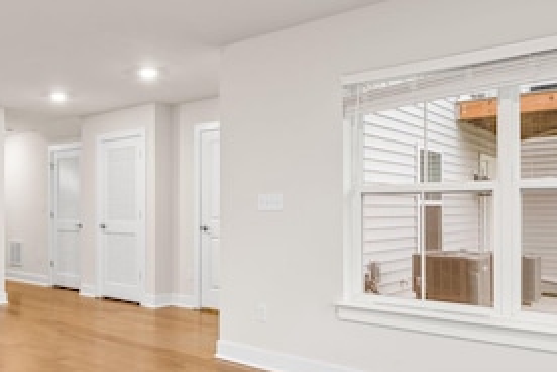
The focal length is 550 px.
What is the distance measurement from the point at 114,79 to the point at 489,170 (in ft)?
11.9

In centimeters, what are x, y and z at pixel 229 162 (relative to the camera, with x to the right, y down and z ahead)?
(-41, -18, 426)

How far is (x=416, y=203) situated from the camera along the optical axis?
3.58 meters

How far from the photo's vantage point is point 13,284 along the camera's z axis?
323 inches

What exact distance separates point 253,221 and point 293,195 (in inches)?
16.4

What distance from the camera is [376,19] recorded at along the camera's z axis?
3.62 metres

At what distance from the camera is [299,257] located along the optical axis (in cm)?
387

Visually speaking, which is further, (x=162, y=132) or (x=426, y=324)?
(x=162, y=132)

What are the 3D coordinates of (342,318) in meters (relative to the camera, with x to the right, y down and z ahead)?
(0.39, 0.87, 3.66)

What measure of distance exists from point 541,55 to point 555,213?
0.83m

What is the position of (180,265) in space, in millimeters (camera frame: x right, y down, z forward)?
(-1259, 1007, 6717)

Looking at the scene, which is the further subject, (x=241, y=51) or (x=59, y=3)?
(x=241, y=51)

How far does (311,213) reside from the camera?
382 cm

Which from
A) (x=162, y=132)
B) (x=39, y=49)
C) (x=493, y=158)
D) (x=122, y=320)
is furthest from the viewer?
(x=162, y=132)

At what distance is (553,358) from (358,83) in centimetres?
190

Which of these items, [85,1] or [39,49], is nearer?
[85,1]

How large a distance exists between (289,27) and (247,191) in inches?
48.1

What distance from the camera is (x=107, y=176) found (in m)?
7.15

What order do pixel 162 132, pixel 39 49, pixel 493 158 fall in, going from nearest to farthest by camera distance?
1. pixel 493 158
2. pixel 39 49
3. pixel 162 132

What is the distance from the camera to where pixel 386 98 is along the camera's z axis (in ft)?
11.7

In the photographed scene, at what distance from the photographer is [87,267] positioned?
727 cm

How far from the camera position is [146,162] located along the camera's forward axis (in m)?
6.70

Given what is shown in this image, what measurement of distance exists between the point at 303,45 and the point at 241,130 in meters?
0.77
